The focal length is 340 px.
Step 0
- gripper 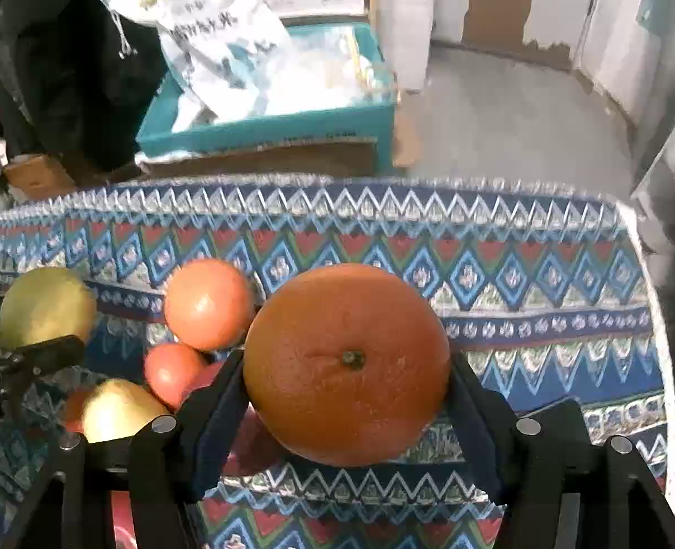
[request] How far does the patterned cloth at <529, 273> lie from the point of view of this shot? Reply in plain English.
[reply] Around 24.2 centimeters.
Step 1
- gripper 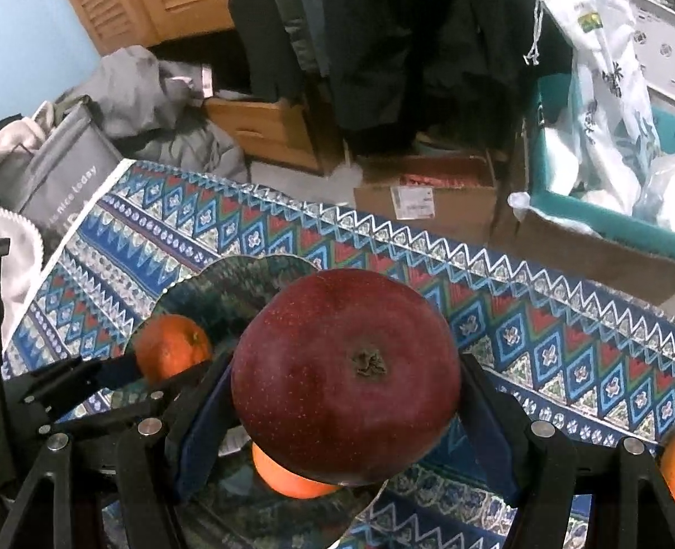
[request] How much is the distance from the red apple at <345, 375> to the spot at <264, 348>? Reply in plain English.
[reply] Just about 2.3 centimeters.
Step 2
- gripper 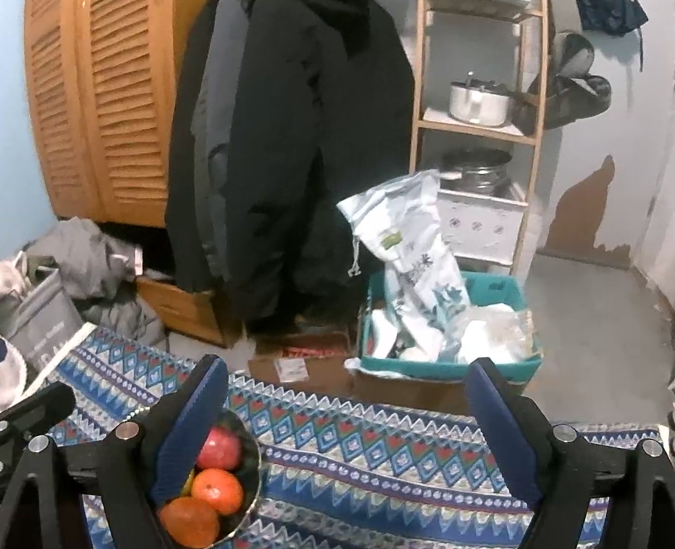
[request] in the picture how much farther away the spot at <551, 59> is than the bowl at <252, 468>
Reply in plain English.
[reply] The spot at <551, 59> is 19.0 centimeters farther back.
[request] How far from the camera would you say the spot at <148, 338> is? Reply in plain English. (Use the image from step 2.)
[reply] Depth: 99.2 centimeters.
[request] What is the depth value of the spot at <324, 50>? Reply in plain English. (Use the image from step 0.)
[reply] I'd estimate 36.4 centimeters.
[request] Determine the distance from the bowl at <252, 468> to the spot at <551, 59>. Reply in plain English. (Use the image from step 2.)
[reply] They're about 97.2 centimeters apart.
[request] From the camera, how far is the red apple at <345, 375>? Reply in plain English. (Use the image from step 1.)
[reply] 7.7 centimeters, roughly.
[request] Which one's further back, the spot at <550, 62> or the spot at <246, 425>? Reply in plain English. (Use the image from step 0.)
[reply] That would be the spot at <550, 62>.
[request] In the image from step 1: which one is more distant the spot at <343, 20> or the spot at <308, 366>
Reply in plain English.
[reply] The spot at <343, 20> sits farther back.
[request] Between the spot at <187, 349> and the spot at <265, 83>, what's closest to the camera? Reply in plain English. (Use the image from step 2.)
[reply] The spot at <265, 83>.
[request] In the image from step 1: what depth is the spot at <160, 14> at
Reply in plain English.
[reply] About 54.3 centimeters.
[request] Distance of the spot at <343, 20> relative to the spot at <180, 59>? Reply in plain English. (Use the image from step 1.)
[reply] Somewhere around 69.0 centimeters.
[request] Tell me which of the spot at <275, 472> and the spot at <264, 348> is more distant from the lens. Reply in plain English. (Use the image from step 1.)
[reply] Looks like the spot at <275, 472>.
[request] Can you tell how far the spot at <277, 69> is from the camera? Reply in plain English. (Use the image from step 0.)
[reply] Around 39.9 centimeters.
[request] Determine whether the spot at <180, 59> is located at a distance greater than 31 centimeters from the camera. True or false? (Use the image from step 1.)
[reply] True
